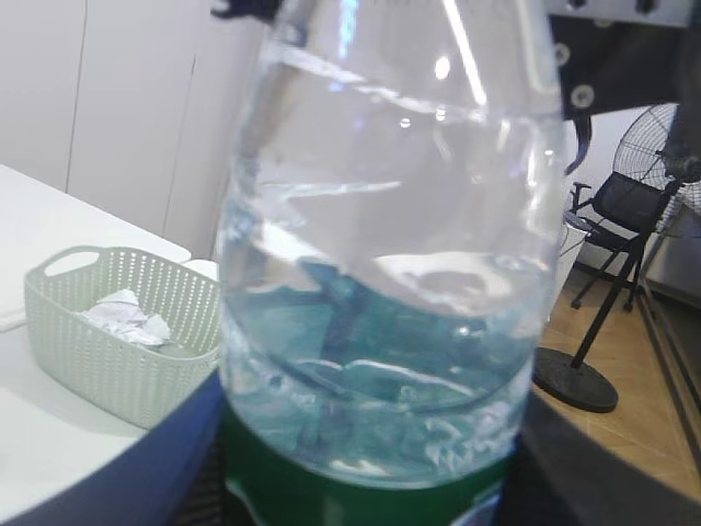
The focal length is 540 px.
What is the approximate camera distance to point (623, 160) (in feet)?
9.394

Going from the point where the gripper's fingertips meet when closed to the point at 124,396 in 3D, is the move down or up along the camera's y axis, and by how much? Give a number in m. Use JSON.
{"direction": "down", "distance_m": 0.103}

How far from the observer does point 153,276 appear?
62.3 cm

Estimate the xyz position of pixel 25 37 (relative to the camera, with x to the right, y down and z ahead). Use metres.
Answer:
(-0.624, -0.397, 1.042)

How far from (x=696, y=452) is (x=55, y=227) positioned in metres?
2.173

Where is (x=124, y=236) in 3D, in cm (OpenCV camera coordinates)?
(-35.6, -1.4, 84.9)

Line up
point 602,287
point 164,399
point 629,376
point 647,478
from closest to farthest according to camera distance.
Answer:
point 647,478, point 164,399, point 629,376, point 602,287

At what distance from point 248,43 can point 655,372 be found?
2263 mm

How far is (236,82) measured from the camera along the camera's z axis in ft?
5.629

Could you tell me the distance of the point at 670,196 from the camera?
2391 millimetres

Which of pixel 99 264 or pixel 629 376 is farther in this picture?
pixel 629 376

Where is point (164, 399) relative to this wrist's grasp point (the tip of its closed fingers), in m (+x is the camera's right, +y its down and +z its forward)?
(-0.167, 0.105, 0.358)

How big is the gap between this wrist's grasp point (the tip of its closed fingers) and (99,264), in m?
0.553

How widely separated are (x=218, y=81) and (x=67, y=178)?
561mm

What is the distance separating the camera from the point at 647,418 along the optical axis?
2.088 m

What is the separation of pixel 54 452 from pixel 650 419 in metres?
2.207

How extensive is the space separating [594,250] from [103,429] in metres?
3.206

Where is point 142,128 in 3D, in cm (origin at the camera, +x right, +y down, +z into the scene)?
(-54.6, -30.4, 142.1)

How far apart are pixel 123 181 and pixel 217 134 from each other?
1.285ft

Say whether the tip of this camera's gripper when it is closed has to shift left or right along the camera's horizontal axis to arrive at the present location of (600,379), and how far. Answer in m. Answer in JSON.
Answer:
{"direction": "right", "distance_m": 1.014}

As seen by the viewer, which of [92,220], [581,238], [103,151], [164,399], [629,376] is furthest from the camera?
[581,238]

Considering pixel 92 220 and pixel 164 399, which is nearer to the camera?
pixel 164 399

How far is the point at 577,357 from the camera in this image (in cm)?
219.8

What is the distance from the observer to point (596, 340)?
2.669 metres

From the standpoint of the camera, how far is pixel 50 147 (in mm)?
1195

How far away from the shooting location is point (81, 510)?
63 millimetres

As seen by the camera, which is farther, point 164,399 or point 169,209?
point 169,209
